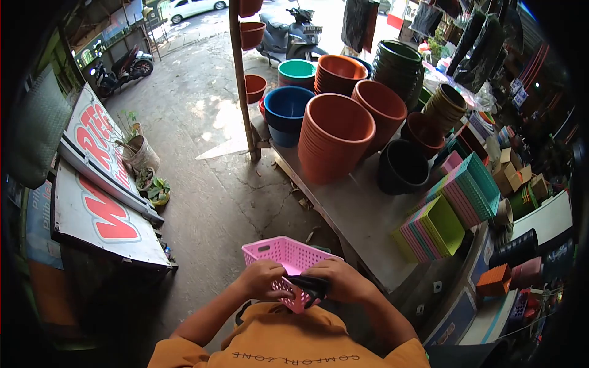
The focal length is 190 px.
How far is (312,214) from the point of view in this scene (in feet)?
4.968

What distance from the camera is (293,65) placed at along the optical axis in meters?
1.076

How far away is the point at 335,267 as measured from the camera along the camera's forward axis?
13.30 inches

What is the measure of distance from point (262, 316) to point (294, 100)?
1.048 metres

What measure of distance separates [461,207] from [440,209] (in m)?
1.137

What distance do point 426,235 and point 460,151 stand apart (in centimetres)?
95.4

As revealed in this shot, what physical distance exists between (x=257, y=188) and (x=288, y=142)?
0.609m

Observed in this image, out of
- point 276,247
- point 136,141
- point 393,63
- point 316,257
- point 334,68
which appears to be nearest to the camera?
point 316,257

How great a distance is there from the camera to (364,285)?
31.0 cm

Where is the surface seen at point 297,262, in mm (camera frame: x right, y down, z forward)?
(4, 252, 590)

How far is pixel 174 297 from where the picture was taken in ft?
3.561

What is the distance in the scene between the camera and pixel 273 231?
1406 millimetres

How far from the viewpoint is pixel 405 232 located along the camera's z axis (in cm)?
84.2

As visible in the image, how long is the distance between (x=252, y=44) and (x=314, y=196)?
2.850ft

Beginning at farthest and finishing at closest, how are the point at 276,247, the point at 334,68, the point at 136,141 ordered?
the point at 136,141, the point at 334,68, the point at 276,247

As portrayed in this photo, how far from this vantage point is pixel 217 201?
4.873 ft

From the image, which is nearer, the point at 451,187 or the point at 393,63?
the point at 451,187

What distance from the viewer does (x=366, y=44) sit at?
0.631 meters

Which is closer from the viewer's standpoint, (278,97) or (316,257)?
(316,257)

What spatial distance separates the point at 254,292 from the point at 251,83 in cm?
104.4

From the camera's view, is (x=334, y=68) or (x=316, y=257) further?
(x=334, y=68)

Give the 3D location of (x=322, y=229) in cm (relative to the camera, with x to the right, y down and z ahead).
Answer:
(20.9, 33.6, 144.2)

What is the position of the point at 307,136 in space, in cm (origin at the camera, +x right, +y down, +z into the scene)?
(5.0, -20.2, 75.7)
